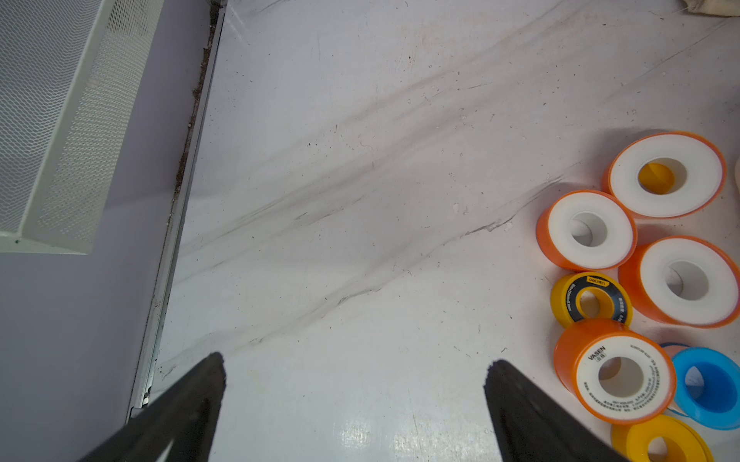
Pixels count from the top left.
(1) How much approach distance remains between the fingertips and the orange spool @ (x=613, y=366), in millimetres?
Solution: 86 mm
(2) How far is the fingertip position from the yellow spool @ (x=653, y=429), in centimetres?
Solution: 27.7 cm
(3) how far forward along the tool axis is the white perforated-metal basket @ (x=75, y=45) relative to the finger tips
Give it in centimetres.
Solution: 13.4 cm
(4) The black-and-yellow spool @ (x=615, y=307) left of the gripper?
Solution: Nope
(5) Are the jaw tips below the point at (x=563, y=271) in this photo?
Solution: Yep
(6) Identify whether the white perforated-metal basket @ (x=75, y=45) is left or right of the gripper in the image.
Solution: Left
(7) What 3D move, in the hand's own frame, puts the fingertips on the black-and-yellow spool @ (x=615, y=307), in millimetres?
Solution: Right: 224 mm, down: 75 mm, forward: 113 mm
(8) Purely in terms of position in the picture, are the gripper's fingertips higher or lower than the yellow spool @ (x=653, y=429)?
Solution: Higher
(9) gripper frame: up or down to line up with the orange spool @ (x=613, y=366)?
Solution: Down
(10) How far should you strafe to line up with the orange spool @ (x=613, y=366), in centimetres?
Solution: Right: 21.4 cm
